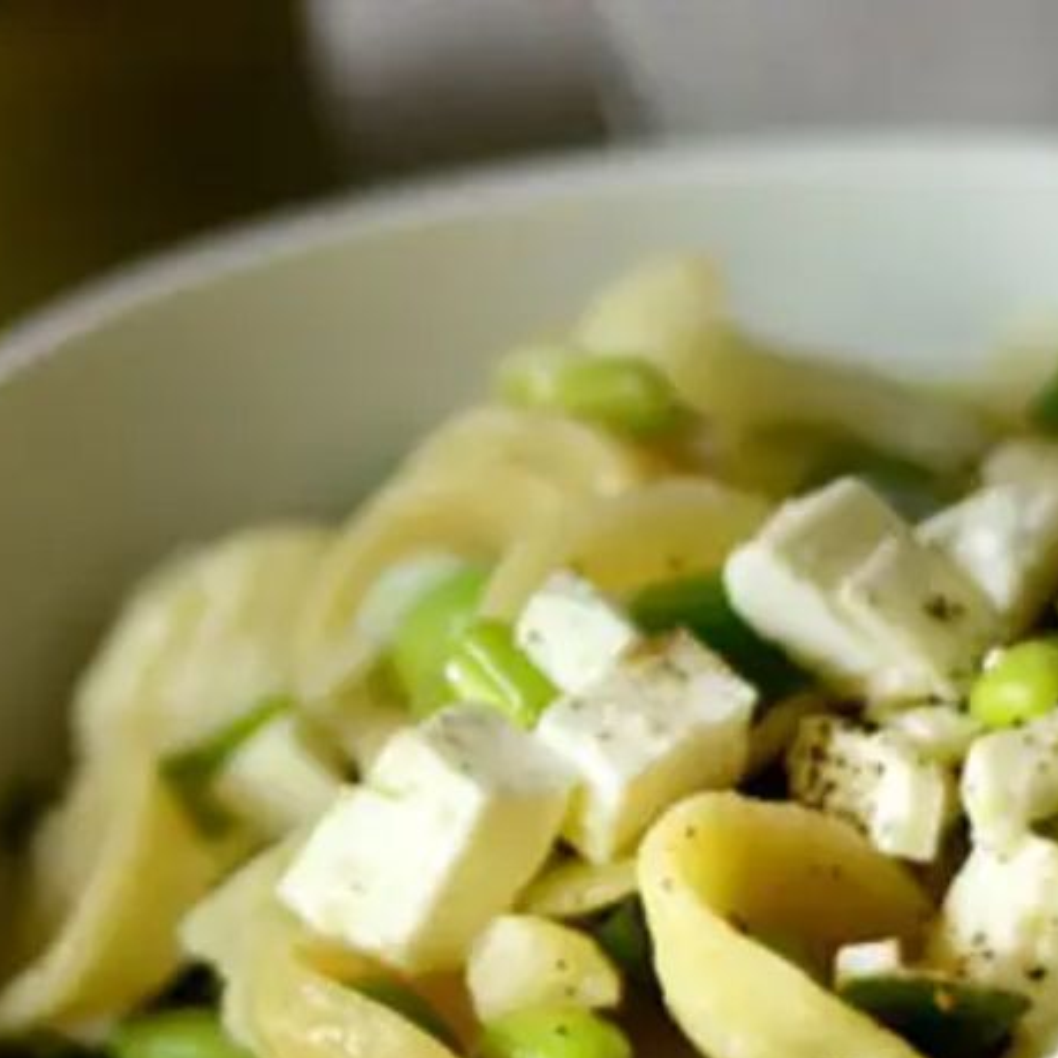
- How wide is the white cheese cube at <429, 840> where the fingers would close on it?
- Around 1.5 centimeters.
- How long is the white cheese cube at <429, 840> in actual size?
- Around 2.2 centimeters.
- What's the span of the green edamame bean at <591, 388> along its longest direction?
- Around 1.6 centimeters.
